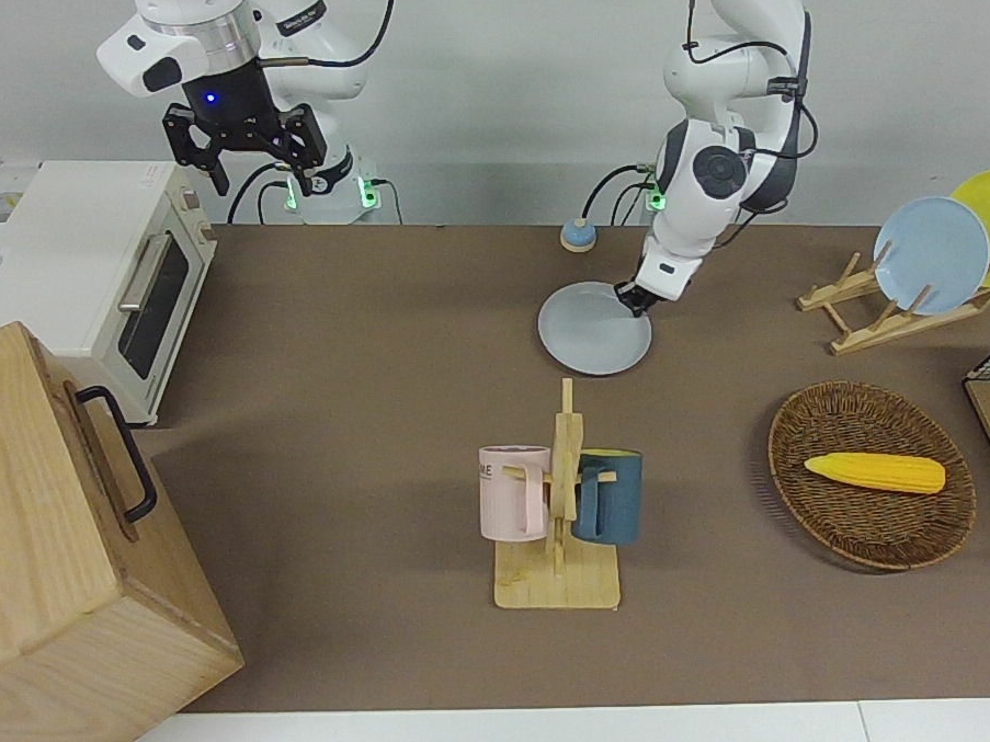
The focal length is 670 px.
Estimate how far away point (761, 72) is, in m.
1.155
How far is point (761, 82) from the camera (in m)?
1.169
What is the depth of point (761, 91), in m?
1.189
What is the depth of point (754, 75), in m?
1.155
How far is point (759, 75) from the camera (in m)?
1.157
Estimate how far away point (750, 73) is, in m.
1.152
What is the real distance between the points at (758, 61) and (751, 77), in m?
0.025
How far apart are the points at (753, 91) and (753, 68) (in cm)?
4.6
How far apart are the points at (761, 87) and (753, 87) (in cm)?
1.5
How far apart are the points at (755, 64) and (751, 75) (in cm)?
1.8
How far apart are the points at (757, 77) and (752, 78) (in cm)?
0.8
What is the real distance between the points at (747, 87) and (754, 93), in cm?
2.9
